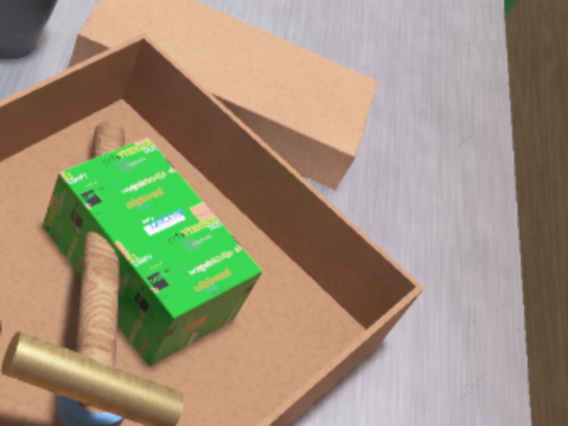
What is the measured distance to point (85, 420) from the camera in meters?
0.686

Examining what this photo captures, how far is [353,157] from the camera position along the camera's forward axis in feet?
2.955

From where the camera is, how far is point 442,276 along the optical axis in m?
0.913

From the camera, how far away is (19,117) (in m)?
0.787

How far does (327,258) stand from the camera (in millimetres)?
835

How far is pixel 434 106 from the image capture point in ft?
3.450

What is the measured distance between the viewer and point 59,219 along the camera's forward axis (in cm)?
76.8

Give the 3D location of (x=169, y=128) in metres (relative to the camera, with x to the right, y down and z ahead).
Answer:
(-0.095, -0.070, 0.884)

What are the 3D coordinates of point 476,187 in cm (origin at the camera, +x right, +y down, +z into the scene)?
(17.2, -2.3, 99.9)

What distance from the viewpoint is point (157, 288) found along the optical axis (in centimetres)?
71.4

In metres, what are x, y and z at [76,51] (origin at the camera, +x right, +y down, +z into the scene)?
(-0.175, -0.137, 0.889)

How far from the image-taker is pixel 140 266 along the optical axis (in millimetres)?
720
